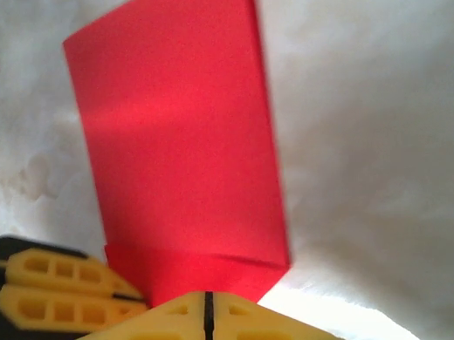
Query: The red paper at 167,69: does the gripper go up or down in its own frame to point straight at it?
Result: up
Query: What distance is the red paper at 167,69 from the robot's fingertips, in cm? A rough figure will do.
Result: 9 cm
